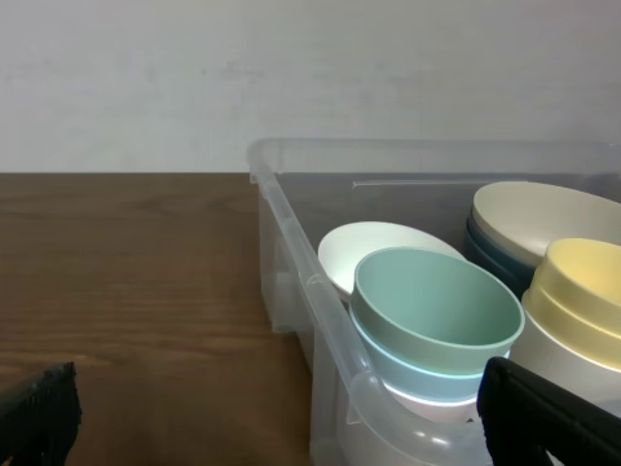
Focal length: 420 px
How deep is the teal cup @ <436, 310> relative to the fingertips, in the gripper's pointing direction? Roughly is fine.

About 118 millimetres.

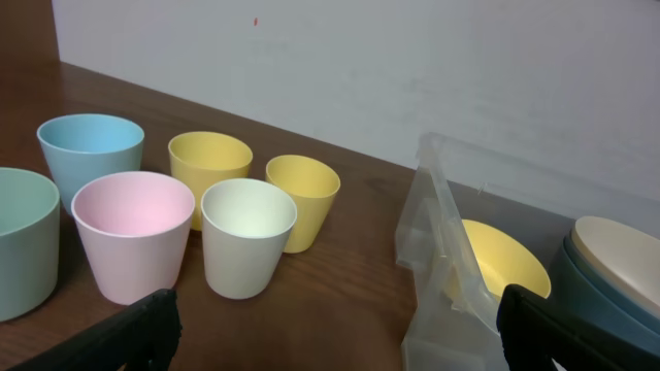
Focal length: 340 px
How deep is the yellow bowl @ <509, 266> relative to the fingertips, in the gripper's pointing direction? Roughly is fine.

About 219 millimetres.

